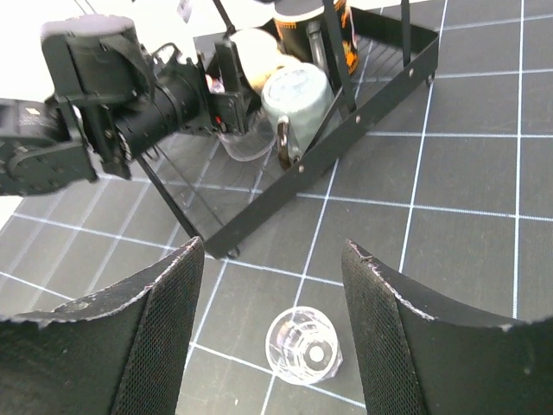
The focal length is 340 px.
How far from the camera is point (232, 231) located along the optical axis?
39.8 cm

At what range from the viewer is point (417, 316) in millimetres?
71

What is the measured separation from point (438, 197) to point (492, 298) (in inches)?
4.76

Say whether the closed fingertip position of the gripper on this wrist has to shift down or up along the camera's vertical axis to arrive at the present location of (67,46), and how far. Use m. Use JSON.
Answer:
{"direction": "up", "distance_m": 0.132}

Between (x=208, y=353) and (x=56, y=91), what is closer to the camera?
(x=56, y=91)

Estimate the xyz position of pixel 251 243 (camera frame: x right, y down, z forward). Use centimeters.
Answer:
(-3.4, 4.7, 44.1)

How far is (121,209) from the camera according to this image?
0.564 meters

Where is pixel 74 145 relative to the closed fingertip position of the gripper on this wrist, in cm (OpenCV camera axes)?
(-15.9, -6.7, 11.7)

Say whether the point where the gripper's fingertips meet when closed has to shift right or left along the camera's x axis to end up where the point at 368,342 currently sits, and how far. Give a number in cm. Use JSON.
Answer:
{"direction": "right", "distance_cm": 3.1}

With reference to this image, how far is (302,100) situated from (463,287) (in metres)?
0.256

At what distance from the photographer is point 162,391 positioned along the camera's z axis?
0.319 feet

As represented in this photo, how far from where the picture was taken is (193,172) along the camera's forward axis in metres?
0.547

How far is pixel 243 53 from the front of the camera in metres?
0.473

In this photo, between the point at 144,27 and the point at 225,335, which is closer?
the point at 144,27

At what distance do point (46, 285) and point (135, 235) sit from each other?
6.72 inches

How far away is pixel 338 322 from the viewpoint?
0.355 meters

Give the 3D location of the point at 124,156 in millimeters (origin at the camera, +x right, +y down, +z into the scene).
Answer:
(-138, -46, 303)

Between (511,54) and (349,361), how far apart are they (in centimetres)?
45.0

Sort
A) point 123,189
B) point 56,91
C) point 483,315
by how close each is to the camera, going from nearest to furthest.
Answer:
point 483,315 → point 56,91 → point 123,189

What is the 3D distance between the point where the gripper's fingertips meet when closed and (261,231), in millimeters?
297

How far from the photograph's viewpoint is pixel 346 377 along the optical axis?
1.073 feet

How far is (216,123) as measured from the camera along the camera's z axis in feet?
1.232

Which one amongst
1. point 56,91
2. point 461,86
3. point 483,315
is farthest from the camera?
point 461,86

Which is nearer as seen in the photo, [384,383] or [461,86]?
[384,383]

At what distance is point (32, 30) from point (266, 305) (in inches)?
31.17

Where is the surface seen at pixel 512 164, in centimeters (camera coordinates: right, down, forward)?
(26.4, -4.7, 37.5)

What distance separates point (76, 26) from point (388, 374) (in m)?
0.288
